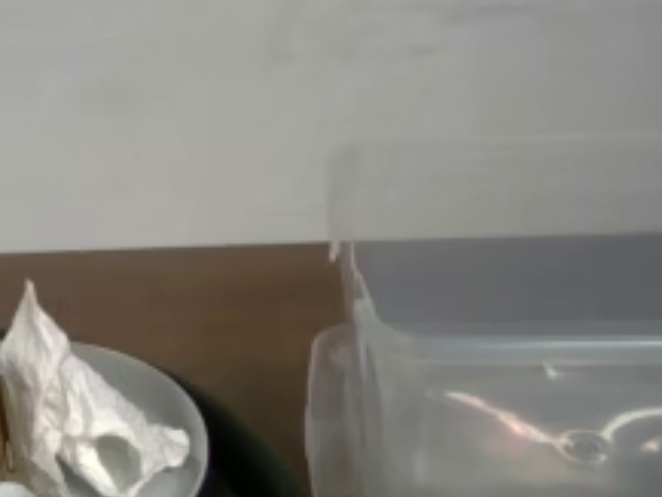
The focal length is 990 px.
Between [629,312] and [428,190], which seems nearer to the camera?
[629,312]

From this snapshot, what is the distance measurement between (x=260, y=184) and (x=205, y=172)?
3.4cm

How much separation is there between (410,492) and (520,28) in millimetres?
338

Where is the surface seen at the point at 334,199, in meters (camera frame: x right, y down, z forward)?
(-0.001, -0.028, 0.620)

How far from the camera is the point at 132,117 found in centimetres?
59.6

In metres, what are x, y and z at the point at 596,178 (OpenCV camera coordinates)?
(0.146, -0.038, 0.637)

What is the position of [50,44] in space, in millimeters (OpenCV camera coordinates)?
(-163, -121, 574)

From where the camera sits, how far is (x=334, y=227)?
0.633 metres

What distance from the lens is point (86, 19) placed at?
0.571 m

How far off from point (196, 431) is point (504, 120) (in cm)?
30.3

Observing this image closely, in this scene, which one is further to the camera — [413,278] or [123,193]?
[123,193]

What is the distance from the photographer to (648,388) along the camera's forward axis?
308mm

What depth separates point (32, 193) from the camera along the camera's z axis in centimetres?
60.7

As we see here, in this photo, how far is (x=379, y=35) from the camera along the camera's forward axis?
1.943 feet

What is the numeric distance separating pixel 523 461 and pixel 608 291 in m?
0.247

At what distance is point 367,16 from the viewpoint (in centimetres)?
58.8

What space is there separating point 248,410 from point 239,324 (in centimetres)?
8.5

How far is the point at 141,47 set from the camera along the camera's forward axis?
0.581 metres

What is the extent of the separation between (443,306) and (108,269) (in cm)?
20.1

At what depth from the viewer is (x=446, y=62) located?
1.977 ft
